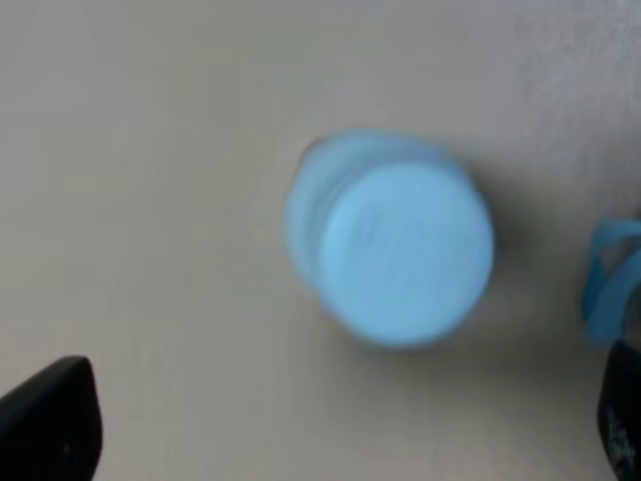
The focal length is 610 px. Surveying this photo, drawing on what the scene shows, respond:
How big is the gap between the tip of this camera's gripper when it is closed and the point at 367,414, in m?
0.140

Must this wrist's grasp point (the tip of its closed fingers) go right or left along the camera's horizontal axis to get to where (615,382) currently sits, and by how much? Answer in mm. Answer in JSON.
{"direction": "right", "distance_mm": 53}

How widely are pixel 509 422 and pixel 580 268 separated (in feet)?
0.236

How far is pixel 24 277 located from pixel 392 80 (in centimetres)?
16.9

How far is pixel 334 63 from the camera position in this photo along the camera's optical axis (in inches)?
9.74

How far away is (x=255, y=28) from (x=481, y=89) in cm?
9.5

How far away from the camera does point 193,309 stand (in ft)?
0.827

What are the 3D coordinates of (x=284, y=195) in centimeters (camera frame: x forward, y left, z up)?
(25.1, 1.7, 2.0)

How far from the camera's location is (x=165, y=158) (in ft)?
0.814

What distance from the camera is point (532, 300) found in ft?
0.847

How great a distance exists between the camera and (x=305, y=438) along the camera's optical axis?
25.6 cm

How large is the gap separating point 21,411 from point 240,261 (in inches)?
6.16

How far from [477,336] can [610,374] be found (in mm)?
138

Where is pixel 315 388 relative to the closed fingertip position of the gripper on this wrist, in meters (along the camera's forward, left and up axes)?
(0.132, 0.008, -0.030)

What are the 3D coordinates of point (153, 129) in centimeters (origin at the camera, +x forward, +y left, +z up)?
(24.7, 7.0, 4.6)

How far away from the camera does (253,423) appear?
255mm

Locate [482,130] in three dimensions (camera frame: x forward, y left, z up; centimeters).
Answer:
(25.2, -6.4, 4.7)

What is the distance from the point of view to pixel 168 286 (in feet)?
0.824

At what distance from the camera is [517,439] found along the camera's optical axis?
0.261 m

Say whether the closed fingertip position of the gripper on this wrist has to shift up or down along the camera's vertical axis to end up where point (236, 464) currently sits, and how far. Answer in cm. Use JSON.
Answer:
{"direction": "down", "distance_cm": 6.2}

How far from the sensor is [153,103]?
0.809ft

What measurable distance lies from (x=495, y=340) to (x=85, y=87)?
0.648 ft
